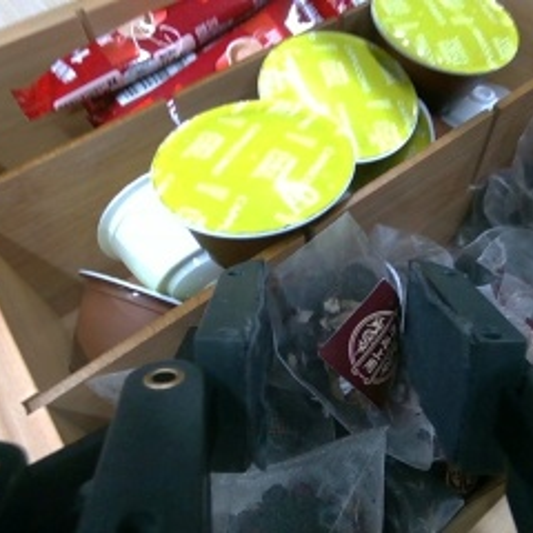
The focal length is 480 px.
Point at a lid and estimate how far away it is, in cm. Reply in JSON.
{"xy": [329, 72], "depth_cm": 15.7}
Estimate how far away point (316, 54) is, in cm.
16.0
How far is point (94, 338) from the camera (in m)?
0.136
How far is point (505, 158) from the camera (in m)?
0.158
